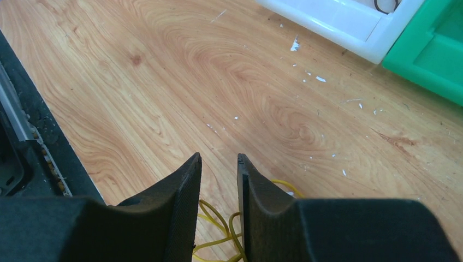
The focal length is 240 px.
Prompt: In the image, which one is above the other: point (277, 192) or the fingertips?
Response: The fingertips

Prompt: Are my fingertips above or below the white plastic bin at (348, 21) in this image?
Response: Below

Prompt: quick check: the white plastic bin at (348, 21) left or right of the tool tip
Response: Right

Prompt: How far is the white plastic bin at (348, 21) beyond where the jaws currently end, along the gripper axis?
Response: 8.5 cm

